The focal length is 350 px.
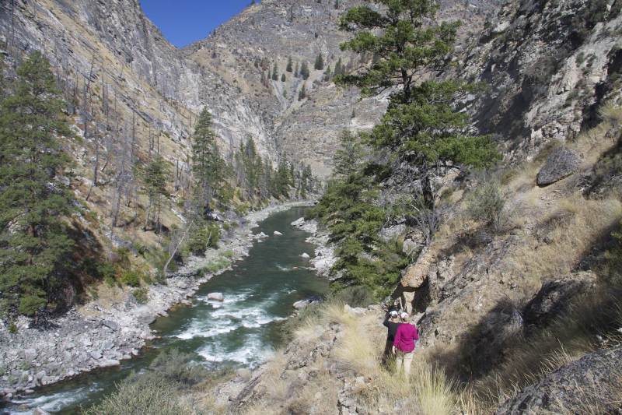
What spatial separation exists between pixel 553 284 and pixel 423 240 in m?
9.11

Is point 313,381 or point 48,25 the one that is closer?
point 313,381

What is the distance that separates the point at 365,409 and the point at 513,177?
10.5 metres

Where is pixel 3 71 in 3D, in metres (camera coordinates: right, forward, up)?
(-41.04, 46.69, 18.16)

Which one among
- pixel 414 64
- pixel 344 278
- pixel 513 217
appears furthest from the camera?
pixel 344 278

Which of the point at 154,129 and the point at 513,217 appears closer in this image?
the point at 513,217

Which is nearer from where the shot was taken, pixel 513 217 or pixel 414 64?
pixel 513 217

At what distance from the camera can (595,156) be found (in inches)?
365

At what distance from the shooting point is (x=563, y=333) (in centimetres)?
448

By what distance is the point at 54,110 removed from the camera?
86.0 feet

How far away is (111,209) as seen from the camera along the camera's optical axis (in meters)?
40.4

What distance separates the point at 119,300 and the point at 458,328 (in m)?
29.9

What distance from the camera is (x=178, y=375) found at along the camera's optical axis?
18.8m

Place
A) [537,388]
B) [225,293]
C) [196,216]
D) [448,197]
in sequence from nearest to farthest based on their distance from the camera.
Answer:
[537,388]
[448,197]
[225,293]
[196,216]

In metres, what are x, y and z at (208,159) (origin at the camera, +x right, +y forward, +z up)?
(-19.04, 65.12, 8.98)

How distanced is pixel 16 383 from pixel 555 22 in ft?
153

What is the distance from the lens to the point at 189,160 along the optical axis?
3088 inches

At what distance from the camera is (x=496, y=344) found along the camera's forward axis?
591 centimetres

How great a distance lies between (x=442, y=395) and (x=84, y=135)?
59.8m

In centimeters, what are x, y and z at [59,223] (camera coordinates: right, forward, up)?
(-1894, 2634, -117)

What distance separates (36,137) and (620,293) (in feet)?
103

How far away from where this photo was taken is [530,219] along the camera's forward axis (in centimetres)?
852

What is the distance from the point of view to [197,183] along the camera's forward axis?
209ft
